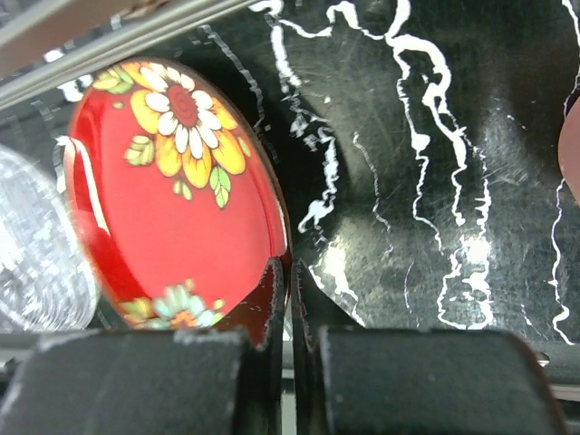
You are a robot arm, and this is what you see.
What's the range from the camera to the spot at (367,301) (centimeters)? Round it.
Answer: 18cm.
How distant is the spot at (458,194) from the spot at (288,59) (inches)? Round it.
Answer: 4in.
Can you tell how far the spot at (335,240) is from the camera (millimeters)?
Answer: 178mm.
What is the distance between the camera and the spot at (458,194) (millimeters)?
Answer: 149mm.
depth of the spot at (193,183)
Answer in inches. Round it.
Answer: 7in.
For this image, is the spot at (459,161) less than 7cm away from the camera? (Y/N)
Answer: N.
